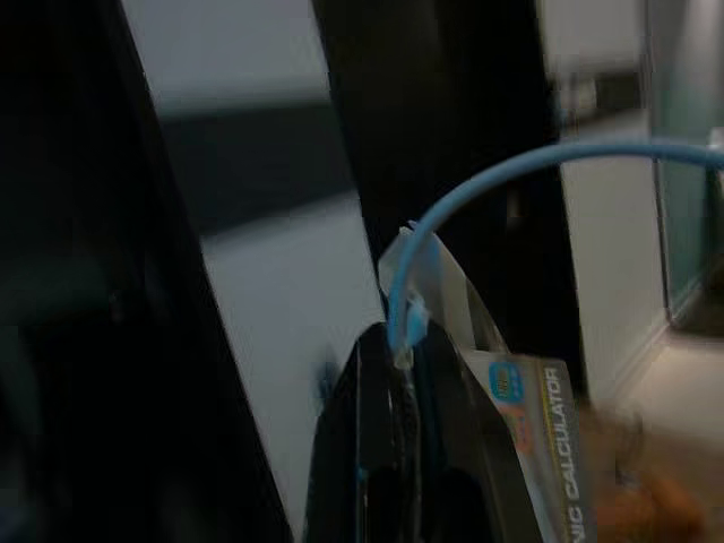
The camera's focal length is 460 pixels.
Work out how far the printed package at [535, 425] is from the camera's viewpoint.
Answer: 0.116m.
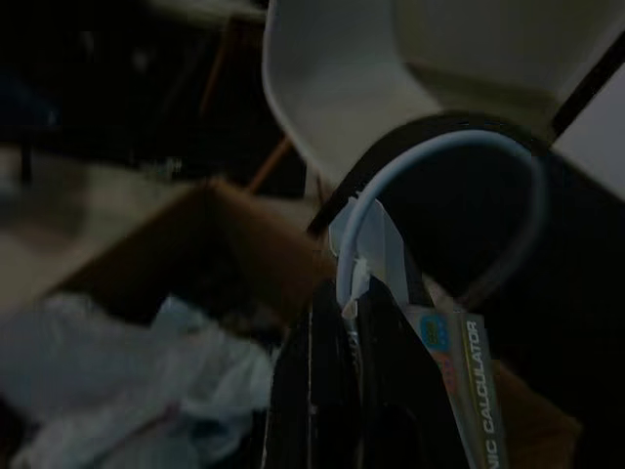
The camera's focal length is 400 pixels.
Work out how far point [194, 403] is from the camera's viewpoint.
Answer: 0.287m.
